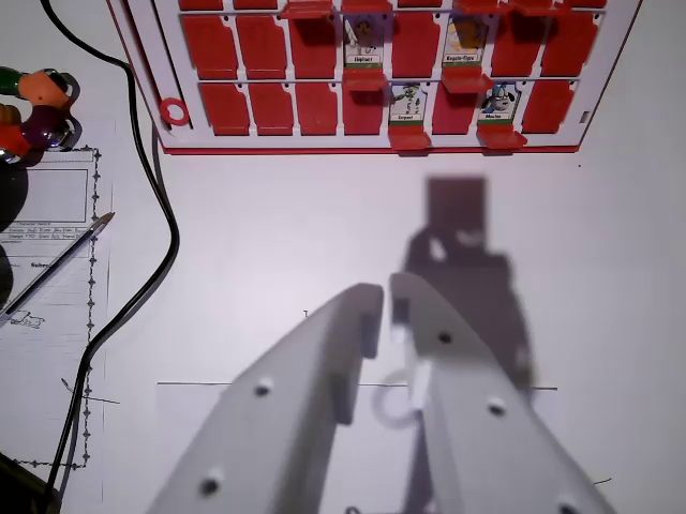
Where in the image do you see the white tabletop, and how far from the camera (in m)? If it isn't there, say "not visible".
<322, 225>, 0.281 meters
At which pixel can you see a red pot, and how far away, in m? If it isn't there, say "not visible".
not visible
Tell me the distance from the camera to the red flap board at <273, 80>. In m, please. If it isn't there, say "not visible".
0.243
